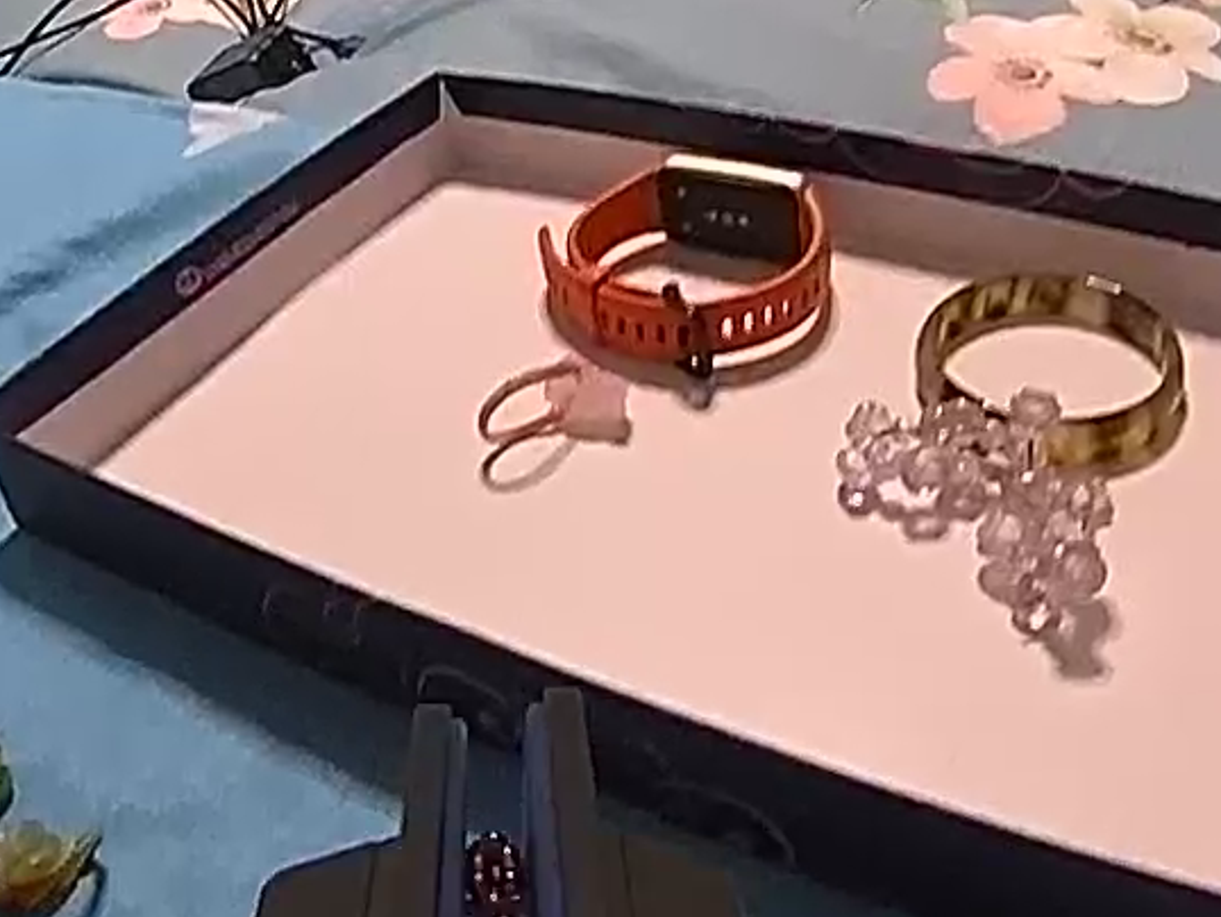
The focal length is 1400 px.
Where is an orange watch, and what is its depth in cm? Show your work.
Position in the image: (695, 200)
Edge pixels: (569, 328), (819, 203)
Size in pixels = √((819 − 569)² + (328 − 203)²) = 280 px
Physical size ≈ 7.0 cm
Distance = focal length × physical size / size in pixels = 1400 × 7.0 / 280 = 35.0 cm
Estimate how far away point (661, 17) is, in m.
0.613
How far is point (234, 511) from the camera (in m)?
0.308
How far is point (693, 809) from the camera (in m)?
0.215
